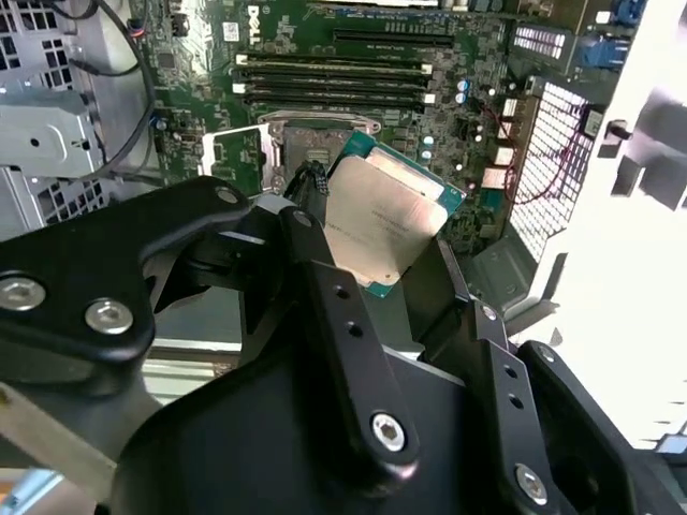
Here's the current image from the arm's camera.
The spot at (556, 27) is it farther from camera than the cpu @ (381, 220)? yep
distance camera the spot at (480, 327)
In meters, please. about 0.113 m
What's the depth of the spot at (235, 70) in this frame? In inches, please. about 12.6 in
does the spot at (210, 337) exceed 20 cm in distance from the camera yep
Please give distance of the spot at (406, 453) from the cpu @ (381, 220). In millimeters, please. about 99 mm
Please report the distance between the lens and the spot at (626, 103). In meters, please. about 0.198 m
